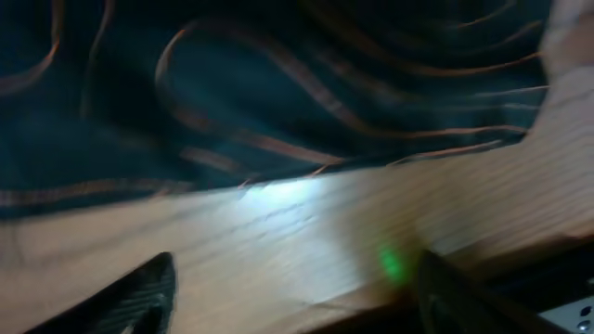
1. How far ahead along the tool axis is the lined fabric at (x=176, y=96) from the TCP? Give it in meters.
0.036 meters
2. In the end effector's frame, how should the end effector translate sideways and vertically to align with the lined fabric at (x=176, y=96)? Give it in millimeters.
42 millimeters to the left / 49 millimeters up
